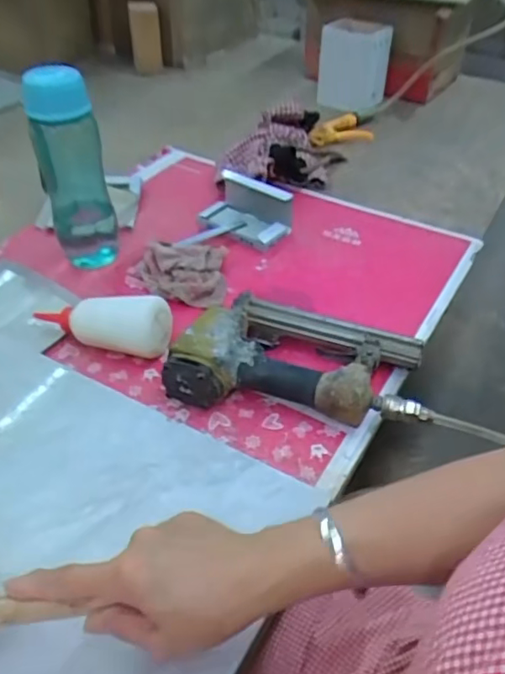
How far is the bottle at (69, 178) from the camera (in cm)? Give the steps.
Edges: (47, 64), (95, 268)
Actual size ≈ 25.7 cm
Size in the image = √((95 − 47)² + (268 − 64)²) = 210 px
Focal length ≈ 580 px
Depth = focal length × actual size / size in the image = 580 × 25.7 / 210 = 71.0 cm
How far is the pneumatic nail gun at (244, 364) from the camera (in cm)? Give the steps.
Edges: (172, 343), (374, 396)
Actual size ≈ 21.7 cm
Size in the image = √((374 − 172)² + (396 − 343)²) = 209 px
Depth = focal length × actual size / size in the image = 580 × 21.7 / 209 = 60.2 cm
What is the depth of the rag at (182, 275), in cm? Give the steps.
Edges: (127, 274), (225, 279)
Actual size ≈ 12.5 cm
Size in the image = √((225 − 127)² + (279 − 274)²) = 98 px
Depth = focal length × actual size / size in the image = 580 × 12.5 / 98 = 74.0 cm
